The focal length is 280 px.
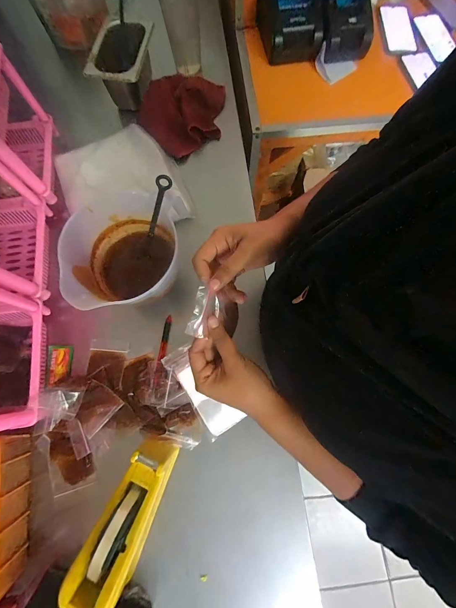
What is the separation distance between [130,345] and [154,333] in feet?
0.16

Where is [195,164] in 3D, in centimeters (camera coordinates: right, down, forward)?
(-7.4, -32.4, 62.5)

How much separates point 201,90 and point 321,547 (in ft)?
5.49

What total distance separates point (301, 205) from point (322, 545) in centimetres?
145.7

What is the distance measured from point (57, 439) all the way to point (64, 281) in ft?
0.95

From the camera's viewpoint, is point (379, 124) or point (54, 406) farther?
point (379, 124)

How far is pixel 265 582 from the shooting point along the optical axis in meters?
0.50

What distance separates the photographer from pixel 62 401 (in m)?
0.46

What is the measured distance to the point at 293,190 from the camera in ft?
3.67

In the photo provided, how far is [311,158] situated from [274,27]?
1.522ft

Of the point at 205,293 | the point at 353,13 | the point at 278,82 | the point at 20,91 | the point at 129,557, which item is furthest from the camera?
the point at 278,82

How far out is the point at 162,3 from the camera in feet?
1.60

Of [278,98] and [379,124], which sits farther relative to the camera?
[278,98]

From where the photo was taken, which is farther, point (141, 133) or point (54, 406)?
point (141, 133)

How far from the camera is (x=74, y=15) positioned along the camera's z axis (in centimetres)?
66.5

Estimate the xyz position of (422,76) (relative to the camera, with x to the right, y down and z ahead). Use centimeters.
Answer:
(51.6, -60.6, 71.3)

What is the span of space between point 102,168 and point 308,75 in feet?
2.16

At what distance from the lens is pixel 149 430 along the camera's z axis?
1.538ft

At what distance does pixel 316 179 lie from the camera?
107.5cm

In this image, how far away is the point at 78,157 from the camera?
582mm

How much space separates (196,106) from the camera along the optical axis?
621 mm

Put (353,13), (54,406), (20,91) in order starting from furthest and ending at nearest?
(353,13), (20,91), (54,406)

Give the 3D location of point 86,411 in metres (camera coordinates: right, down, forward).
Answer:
(-0.234, 0.176, 0.470)
